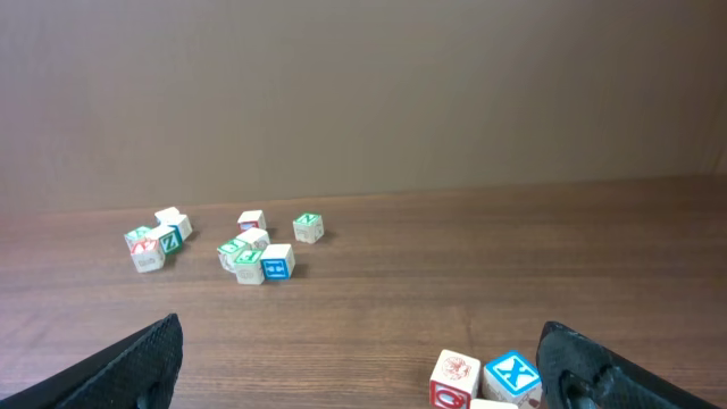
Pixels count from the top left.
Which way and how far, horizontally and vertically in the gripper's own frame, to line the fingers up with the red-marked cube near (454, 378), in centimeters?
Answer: The sideways and vertical offset from the gripper's axis to the red-marked cube near (454, 378) is 6.7 cm to the right and 15.0 cm down.
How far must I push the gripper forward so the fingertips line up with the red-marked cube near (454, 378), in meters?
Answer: The remaining forward travel before the fingers are even with the red-marked cube near (454, 378) is 0.114 m.
